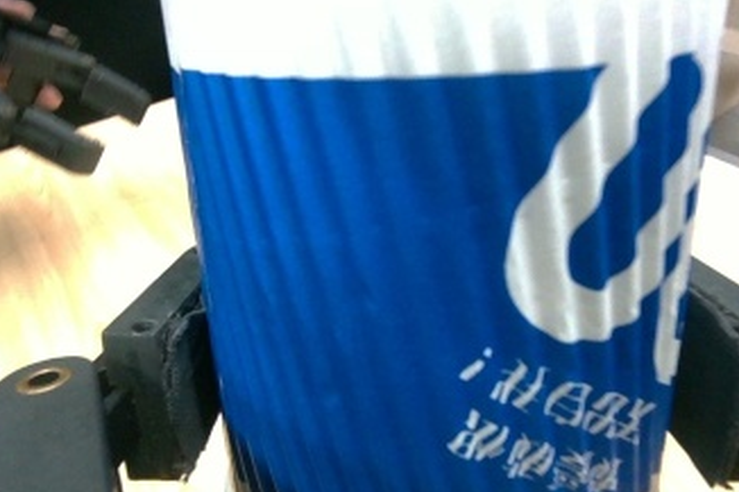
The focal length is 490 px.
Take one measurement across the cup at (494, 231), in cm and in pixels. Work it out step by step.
Physical size ≈ 5.8 cm
Endpoints: (198, 231), (692, 231)
Size in pixels = 692 - 198 = 494 px
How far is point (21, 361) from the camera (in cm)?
28.6
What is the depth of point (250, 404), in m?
0.062
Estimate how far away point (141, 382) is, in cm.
6.6
